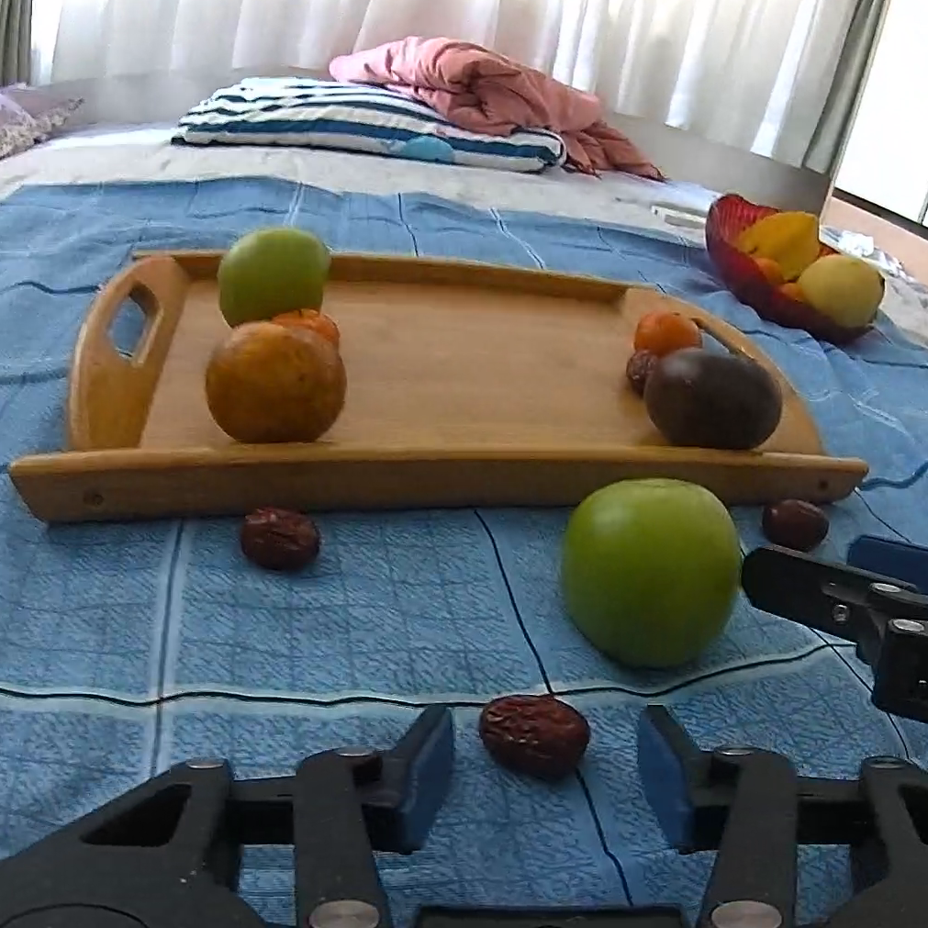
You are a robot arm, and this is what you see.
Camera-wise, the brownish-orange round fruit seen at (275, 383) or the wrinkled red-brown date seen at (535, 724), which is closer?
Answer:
the wrinkled red-brown date
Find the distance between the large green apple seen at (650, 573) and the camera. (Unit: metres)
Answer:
0.190 m
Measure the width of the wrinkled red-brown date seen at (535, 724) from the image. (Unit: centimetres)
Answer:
2.8 cm
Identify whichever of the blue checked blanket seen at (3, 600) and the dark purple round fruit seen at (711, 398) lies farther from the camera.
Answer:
the dark purple round fruit
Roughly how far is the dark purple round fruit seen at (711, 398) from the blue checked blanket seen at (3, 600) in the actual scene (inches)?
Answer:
11.1 in
